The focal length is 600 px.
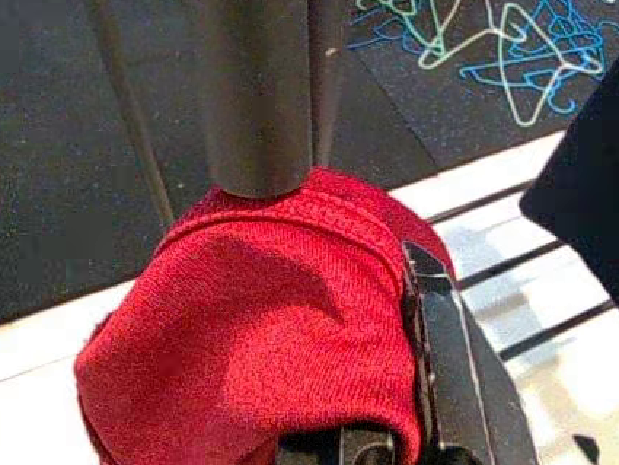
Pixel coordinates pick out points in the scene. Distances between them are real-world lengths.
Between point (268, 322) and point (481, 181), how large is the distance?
102.8 centimetres

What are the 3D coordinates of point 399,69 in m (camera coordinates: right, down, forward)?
(0.188, -0.341, 1.191)

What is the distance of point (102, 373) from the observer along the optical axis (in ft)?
0.341

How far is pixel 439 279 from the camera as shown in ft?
0.285

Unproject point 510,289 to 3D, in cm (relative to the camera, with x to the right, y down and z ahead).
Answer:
(32.5, 9.1, 93.6)

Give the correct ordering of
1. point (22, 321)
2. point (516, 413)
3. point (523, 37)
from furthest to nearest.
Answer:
point (523, 37), point (22, 321), point (516, 413)

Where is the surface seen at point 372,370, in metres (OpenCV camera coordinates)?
(0.008, 0.017, 0.073)

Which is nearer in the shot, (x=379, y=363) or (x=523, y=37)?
(x=379, y=363)

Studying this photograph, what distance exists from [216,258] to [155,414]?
32mm

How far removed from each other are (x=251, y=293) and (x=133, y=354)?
2.6 cm

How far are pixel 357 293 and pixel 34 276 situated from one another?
3.033 feet

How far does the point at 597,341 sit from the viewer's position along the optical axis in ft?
2.973

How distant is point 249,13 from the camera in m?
0.070

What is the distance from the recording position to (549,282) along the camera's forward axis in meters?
0.941

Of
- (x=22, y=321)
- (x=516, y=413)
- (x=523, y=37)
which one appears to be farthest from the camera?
(x=523, y=37)

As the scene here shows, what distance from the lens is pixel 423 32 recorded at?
4.110ft

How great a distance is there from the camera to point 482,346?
7.8 cm

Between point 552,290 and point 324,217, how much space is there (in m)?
0.935

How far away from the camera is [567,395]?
860 mm

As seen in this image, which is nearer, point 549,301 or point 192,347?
point 192,347

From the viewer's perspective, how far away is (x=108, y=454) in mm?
114

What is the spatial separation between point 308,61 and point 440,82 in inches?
45.91

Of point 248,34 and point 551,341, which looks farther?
point 551,341
